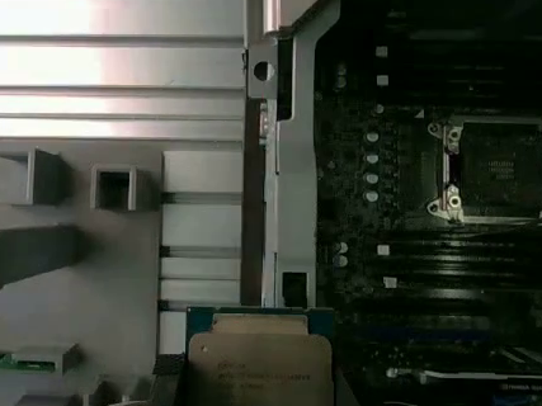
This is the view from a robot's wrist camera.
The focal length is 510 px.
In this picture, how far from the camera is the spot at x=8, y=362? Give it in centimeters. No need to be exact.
34
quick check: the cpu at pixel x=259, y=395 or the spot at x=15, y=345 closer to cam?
cpu at pixel x=259, y=395
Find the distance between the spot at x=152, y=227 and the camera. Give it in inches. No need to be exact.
14
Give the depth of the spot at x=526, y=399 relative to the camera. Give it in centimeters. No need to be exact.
36
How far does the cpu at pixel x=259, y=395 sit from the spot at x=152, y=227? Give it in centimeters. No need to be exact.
23
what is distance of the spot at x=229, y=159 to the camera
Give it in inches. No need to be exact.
15
